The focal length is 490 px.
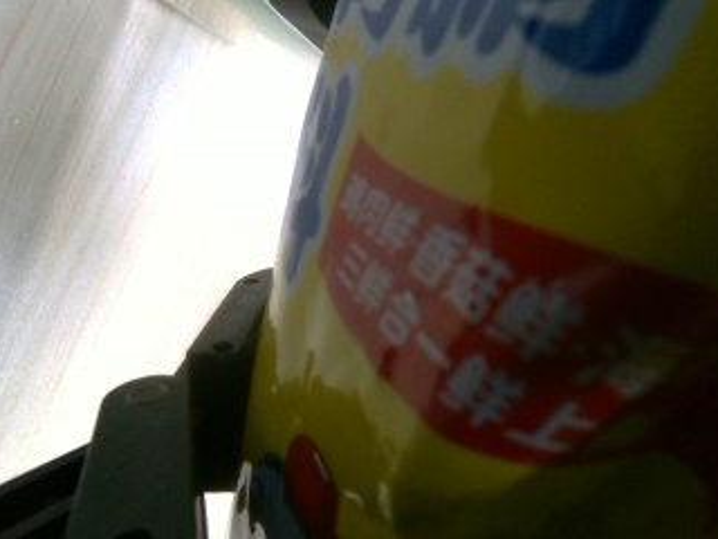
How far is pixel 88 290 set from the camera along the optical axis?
0.182m

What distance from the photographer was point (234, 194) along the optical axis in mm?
216

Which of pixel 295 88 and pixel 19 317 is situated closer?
pixel 19 317

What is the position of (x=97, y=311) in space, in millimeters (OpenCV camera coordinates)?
(-101, 16, 189)

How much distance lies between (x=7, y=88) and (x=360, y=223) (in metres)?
0.128

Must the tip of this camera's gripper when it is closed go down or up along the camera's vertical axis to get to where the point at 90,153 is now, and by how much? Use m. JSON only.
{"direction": "up", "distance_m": 0.044}

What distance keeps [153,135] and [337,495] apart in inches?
5.88

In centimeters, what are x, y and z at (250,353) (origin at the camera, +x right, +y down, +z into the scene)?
(-2.0, 1.5, 8.8)

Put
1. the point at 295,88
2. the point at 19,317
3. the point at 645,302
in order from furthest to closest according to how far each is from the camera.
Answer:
1. the point at 295,88
2. the point at 19,317
3. the point at 645,302

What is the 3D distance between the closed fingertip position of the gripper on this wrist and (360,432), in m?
0.053

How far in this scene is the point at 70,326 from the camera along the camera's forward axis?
0.183 meters

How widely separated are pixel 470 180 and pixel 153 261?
0.580ft

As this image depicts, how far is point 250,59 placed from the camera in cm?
18.9

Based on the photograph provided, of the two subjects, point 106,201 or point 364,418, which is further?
point 106,201

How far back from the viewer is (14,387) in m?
0.177

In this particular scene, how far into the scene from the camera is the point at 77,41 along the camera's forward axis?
0.140 meters

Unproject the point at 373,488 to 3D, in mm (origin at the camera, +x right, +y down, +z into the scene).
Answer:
(2, 27, 60)

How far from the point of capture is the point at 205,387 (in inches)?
3.41

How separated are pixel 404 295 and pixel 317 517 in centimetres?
3.5

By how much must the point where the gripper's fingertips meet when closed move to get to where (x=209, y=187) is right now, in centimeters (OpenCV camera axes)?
(-7.2, -4.1, 9.1)

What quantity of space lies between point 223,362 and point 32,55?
11.0cm

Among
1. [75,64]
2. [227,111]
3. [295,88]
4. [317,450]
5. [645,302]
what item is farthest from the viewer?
[295,88]

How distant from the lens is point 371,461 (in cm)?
6.1

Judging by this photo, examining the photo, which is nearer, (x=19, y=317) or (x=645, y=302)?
(x=645, y=302)

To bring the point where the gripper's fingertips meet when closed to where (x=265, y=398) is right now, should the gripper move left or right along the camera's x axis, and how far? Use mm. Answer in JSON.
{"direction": "left", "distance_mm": 25}

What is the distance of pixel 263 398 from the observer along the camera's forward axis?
0.263 feet
